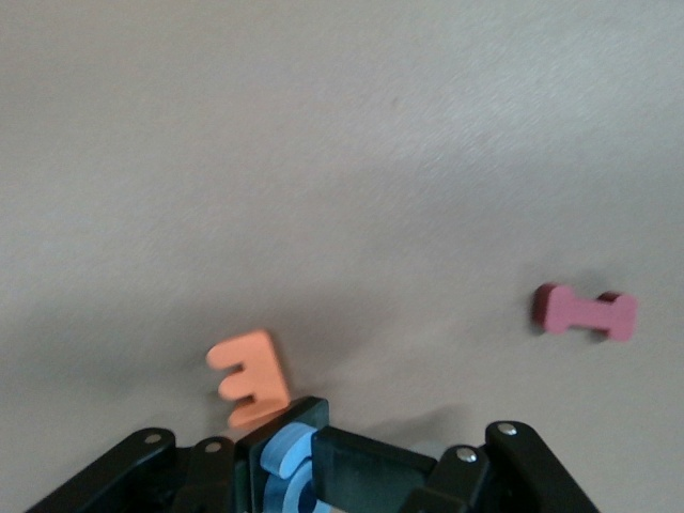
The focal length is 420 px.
Estimate the distance between the camera and the red letter located at (584, 312). Reply in plain English.
It's 14.4 cm away.
Estimate the distance between the camera and the blue letter located at (286, 454). Reply in plain English.
It's 11.5 cm away.
Estimate the distance between the camera and the orange letter located at (250, 376). Reply in plain English.
It's 14.1 cm away.
Estimate the distance between the camera and the spot at pixel (364, 442). Reply in plain English.
It's 11.5 cm away.
Estimate the distance between the camera and the spot at pixel (338, 61). Reply in plain English.
It's 14.4 cm away.
Estimate the distance between the camera and the spot at pixel (198, 149). Reply in plain English.
It's 14.4 cm away.
What's the z-distance of the spot at pixel (410, 111) from the camera? Reply in plain English.
Roughly 14.5 cm.
How far does the spot at pixel (452, 258) lie from the point of view of this shot? Reply in plain English.
The camera is 14.9 cm from the spot at pixel (452, 258).
